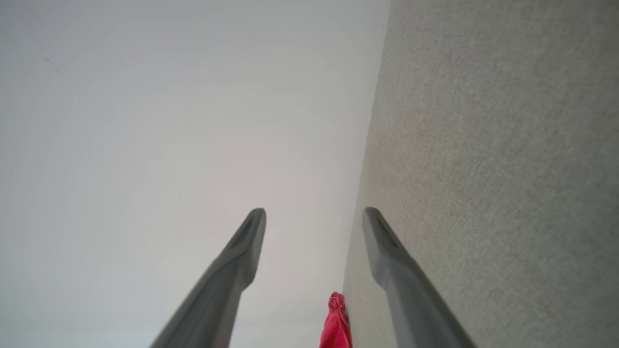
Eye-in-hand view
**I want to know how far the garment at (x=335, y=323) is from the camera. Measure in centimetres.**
52.3 cm.

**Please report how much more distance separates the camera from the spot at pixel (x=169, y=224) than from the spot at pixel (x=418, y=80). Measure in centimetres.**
40.8 cm.

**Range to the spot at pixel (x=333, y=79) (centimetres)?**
53.2 cm.

